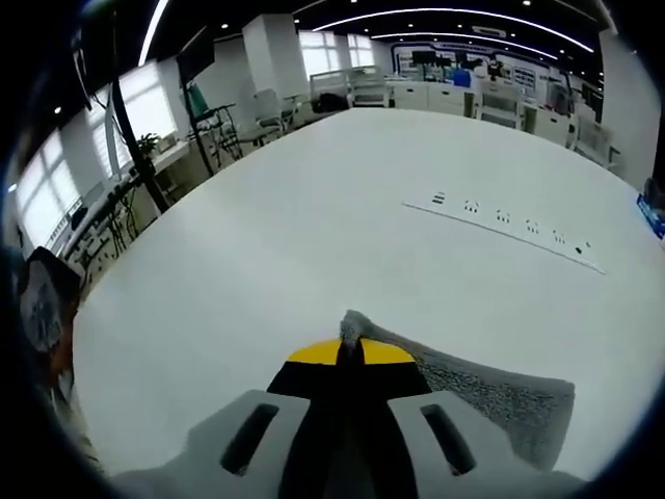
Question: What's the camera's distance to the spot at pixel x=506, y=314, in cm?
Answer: About 13.6 cm

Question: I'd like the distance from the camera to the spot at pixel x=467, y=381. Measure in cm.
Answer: About 9.9 cm

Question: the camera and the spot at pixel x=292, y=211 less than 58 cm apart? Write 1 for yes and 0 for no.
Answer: 1

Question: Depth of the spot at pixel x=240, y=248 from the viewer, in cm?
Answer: About 24.0 cm

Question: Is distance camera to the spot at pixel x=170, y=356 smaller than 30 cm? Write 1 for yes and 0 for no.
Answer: 1

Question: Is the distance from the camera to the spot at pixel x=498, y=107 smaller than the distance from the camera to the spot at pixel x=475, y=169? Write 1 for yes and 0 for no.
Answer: 0

